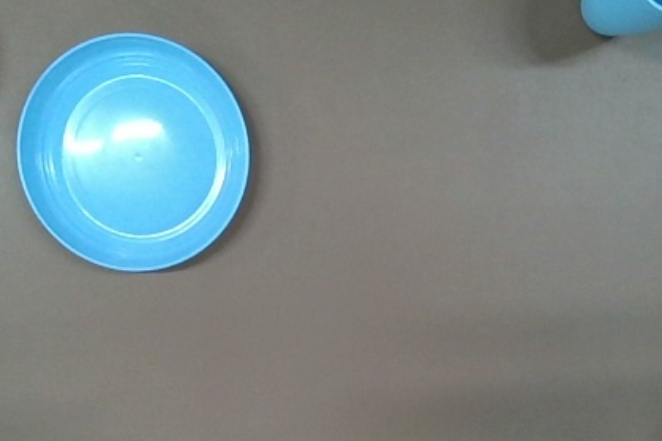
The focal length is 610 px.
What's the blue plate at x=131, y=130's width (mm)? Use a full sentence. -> The breadth of the blue plate at x=131, y=130 is about 197 millimetres.
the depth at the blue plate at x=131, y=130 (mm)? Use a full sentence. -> The blue plate at x=131, y=130 sits 532 millimetres from the camera.
